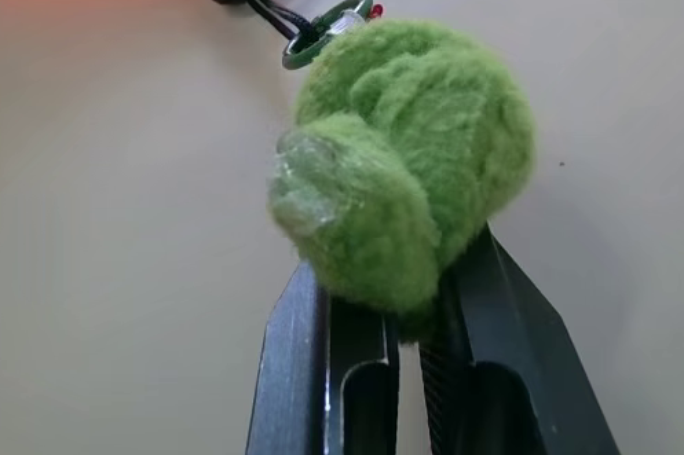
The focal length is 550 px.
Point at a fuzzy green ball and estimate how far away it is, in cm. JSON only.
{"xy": [402, 173], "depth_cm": 6.6}
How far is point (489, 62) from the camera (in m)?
0.076
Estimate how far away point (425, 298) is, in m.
0.069
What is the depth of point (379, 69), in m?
0.078
